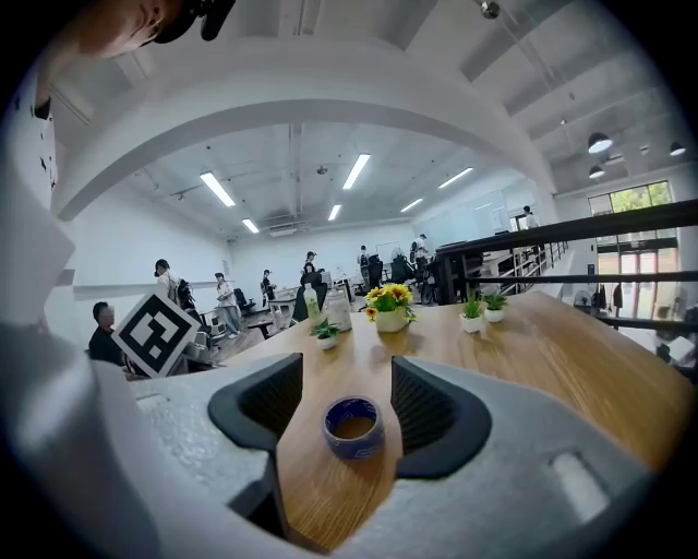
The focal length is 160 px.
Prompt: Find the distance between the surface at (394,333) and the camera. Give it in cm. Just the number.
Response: 54.5

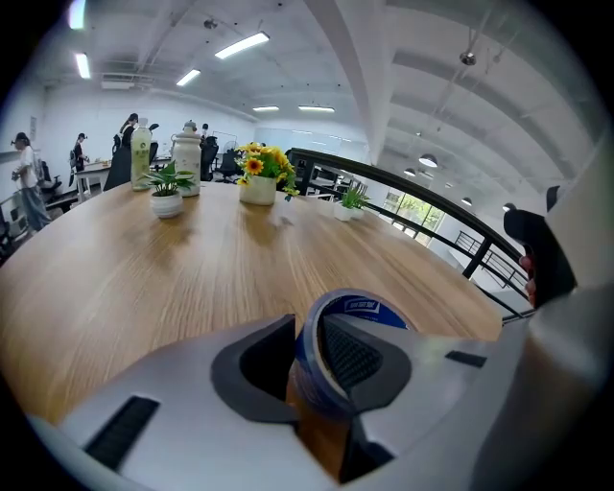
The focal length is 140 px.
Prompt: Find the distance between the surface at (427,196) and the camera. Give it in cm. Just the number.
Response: 69.5

